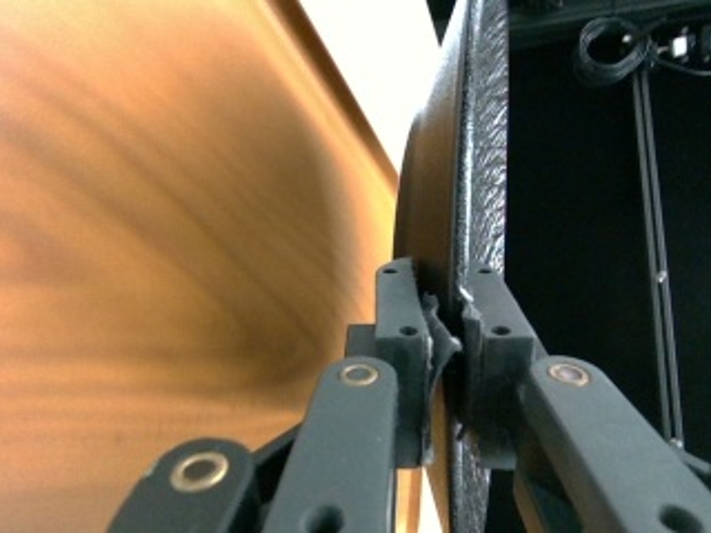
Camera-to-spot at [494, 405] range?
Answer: Around 3.2 inches.
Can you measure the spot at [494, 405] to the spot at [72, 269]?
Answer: Around 4.1 inches.
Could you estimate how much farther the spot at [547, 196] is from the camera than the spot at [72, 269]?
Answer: Around 35.0 inches.
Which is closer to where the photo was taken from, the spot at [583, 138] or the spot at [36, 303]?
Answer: The spot at [36, 303].
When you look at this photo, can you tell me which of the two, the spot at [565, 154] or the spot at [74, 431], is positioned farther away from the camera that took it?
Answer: The spot at [565, 154].
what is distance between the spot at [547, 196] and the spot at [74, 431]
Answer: Around 40.6 inches.
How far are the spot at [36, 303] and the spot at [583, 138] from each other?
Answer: Around 43.2 inches.
